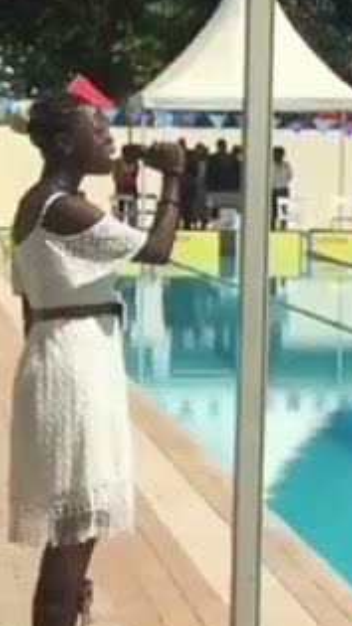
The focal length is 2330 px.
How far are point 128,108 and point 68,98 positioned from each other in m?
27.6

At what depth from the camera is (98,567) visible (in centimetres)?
910

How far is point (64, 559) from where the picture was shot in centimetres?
652

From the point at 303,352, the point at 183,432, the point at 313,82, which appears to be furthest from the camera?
the point at 313,82

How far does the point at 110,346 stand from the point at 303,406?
37.9ft

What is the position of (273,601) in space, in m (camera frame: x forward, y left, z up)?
(8.59, -0.36, -1.06)

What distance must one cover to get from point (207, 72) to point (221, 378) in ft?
33.0

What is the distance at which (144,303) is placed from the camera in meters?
26.7

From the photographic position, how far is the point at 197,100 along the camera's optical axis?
94.9 feet

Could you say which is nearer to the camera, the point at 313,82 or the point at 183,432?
the point at 183,432

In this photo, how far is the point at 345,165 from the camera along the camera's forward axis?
128ft

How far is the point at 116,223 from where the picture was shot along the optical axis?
6.33 m

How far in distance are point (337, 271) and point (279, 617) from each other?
73.1 ft

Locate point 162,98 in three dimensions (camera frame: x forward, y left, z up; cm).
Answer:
(2878, 17, 264)

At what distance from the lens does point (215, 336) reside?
23.4 meters

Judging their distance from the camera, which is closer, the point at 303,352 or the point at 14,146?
the point at 303,352

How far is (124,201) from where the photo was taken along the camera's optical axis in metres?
31.9

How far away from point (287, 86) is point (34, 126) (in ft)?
74.1

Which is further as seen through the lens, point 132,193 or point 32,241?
point 132,193

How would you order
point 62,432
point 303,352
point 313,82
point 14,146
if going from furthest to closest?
point 14,146 > point 313,82 > point 303,352 > point 62,432

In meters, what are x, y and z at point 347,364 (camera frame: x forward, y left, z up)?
(21.00, -1.54, -0.47)

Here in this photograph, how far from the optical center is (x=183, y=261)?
30851mm

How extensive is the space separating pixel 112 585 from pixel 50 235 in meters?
2.67
